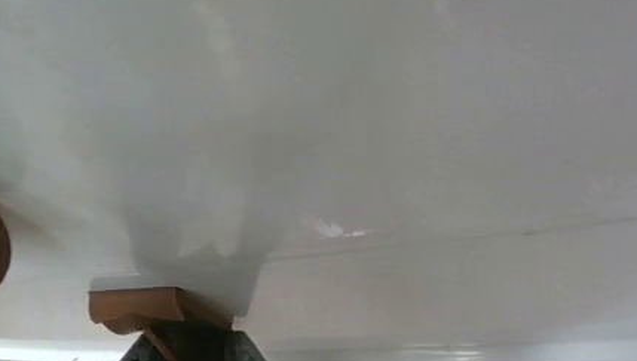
Query: Depth estimate for the spot at pixel 429,207, please. In millimetres, please.
Result: 77 mm
Query: Which one's nearer, the spot at pixel 358,226 or the spot at pixel 253,297?
Result: The spot at pixel 358,226
Query: distance from camera to the spot at pixel 159,320 (millimetres)?
Result: 118 mm
Query: Distance of the spot at pixel 630,340 from the lens (millimetres)?
Result: 132 mm
Query: Find out if the spot at pixel 67,256 is farther than 40 mm from the camera
True or false?
Result: True
